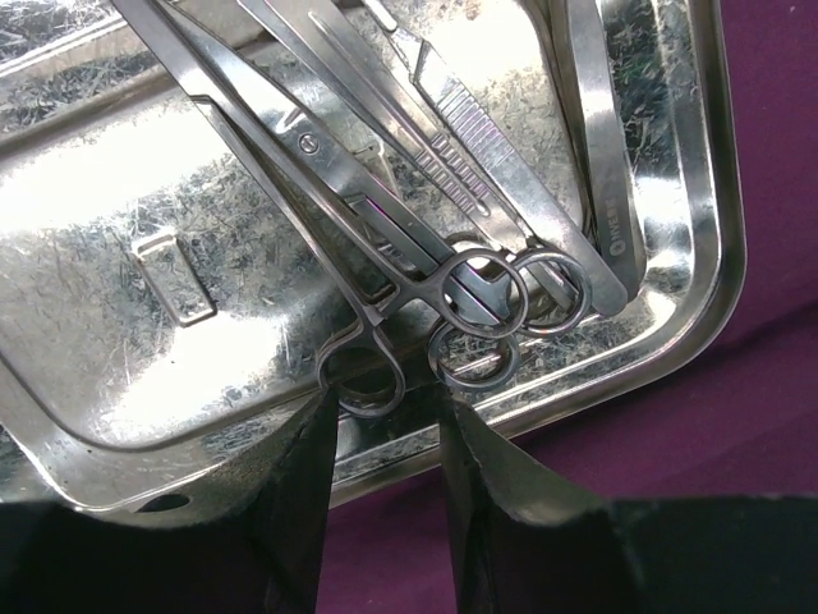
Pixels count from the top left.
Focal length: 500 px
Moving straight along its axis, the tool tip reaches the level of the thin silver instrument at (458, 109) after 4.3 cm.
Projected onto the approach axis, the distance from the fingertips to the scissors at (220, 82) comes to 4.1 cm.
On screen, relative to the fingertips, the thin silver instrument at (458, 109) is higher.
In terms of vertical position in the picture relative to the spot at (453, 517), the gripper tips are further up.
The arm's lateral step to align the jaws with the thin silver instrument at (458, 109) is 1.9 cm to the right.
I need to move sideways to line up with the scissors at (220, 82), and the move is 3.9 cm to the left.
